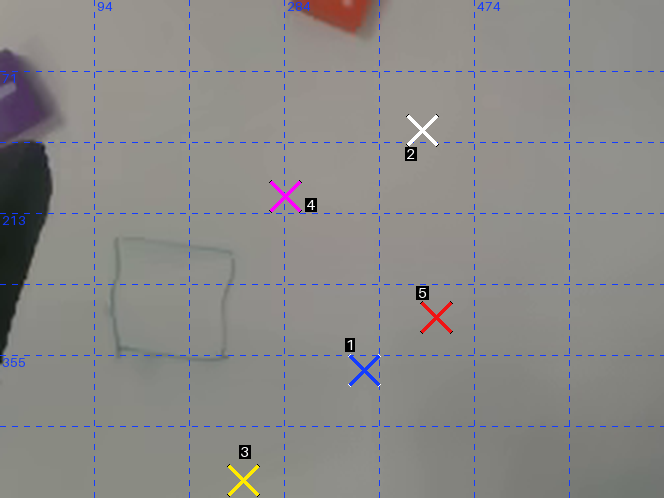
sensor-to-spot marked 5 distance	38 cm
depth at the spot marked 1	37 cm
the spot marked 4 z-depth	37 cm
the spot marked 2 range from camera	37 cm
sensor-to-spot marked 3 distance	37 cm
